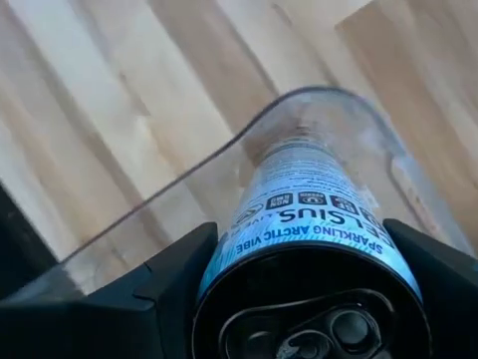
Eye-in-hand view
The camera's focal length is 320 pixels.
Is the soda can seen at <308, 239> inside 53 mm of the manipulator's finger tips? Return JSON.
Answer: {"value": true}
